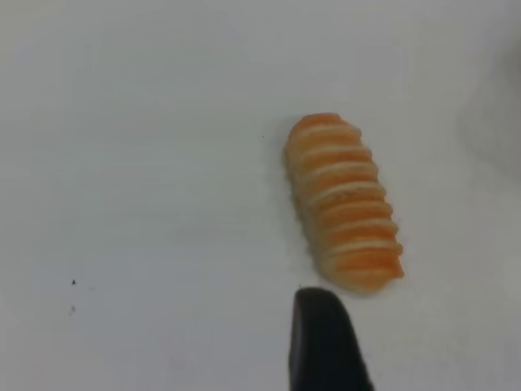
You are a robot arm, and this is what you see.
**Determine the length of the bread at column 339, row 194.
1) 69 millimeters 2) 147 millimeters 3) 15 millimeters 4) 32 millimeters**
2

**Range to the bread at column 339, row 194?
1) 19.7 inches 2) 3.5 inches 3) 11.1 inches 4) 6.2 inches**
1

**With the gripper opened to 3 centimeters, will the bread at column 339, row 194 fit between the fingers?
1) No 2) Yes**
1

